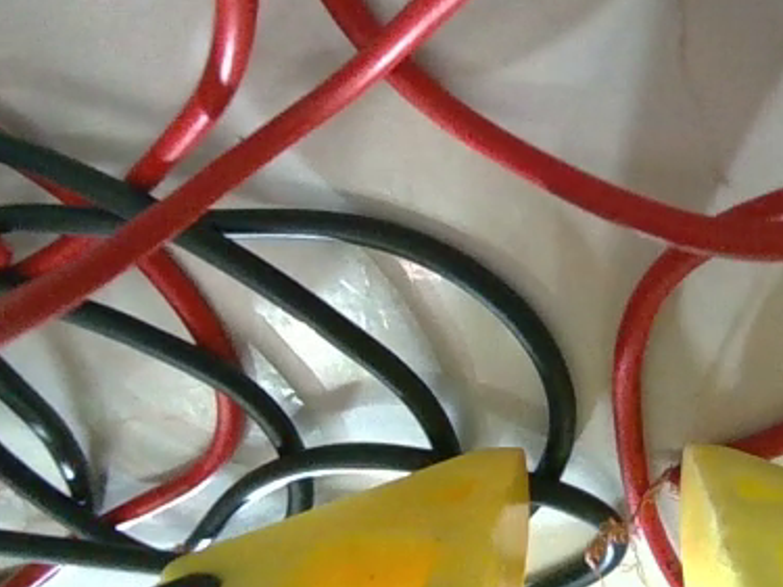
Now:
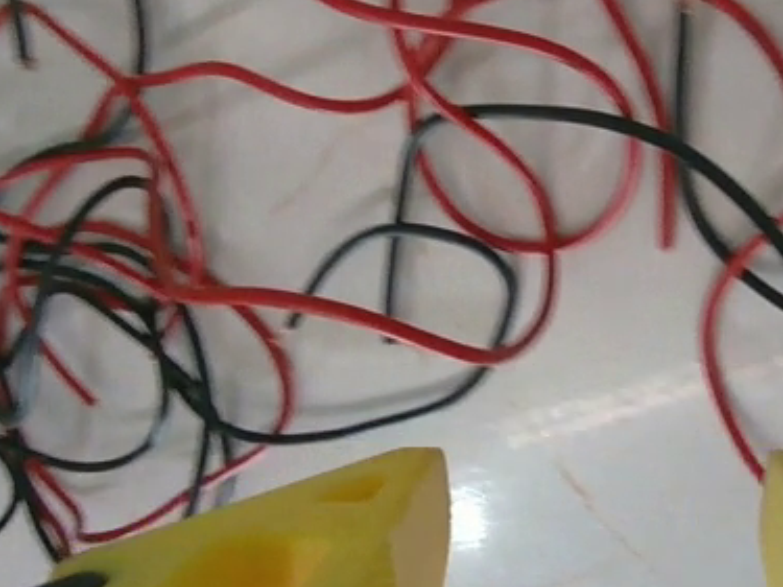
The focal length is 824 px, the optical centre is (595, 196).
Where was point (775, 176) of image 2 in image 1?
out of view
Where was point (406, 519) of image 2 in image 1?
on the gripper
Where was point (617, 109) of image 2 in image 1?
out of view
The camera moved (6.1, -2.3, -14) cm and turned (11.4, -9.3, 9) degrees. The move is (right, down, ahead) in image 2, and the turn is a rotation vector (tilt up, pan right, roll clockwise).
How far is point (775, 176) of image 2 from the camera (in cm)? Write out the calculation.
In image 1: out of view, so can't triangulate
Estimated depth: about 18.0 cm
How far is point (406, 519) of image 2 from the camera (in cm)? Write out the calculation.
In image 1: it moves with the camera, so can't triangulate
Estimated depth: about 7.8 cm
